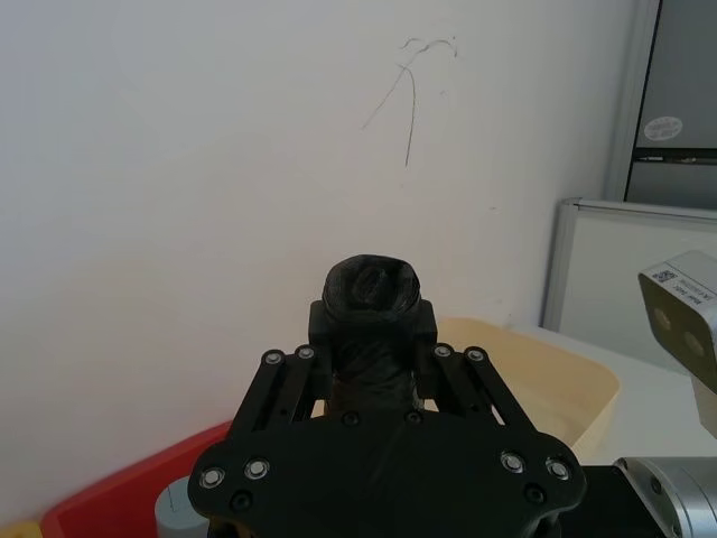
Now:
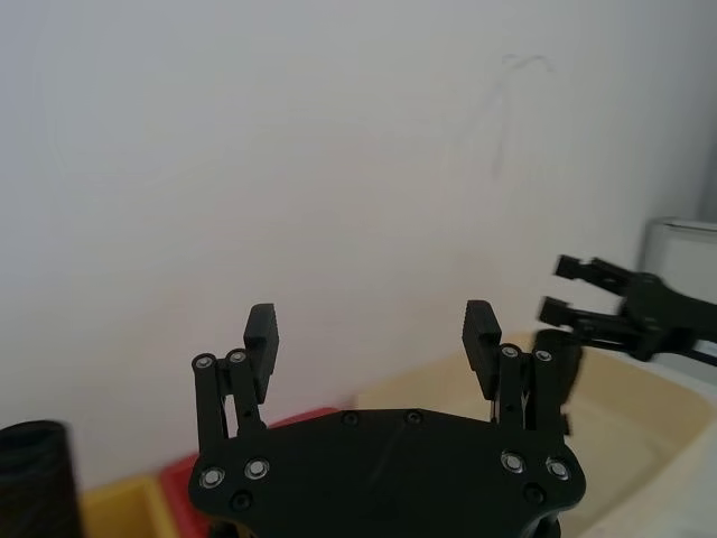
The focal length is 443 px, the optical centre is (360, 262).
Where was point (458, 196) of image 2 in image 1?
[369, 185]
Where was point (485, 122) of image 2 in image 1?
[392, 108]
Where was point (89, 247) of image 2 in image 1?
out of view
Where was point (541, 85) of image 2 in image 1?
[448, 69]
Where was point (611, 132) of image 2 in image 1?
[518, 116]
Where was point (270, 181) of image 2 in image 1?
[153, 176]
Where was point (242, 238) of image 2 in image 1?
[125, 241]
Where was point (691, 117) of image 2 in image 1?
[591, 101]
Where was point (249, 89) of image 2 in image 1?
[116, 72]
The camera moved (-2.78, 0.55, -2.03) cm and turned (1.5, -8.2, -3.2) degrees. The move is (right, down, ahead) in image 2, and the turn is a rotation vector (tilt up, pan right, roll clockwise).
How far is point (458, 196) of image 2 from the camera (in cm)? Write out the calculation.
Match in image 1: (369, 185)
Lens distortion: small
Without the rotation = (369, 185) rotated by (-1.5, 8.2, 3.2) degrees = (437, 198)
Parallax in x = 437 - 458 = -21 px
Pixels from centre = 437 - 360 = 77 px
Depth = (focal length × move right - pixels from centre × move ahead) / parallax = (443 × (-2.78) - 77 × (-2.03)) / (-21) = (-1231.54 - (-156.31)) / (-21) = -1075.23 / (-21) = 51.2 cm
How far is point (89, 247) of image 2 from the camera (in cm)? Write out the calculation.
Match in image 1: out of view, so can't triangulate
Depth by eye ≈ 31.2 cm
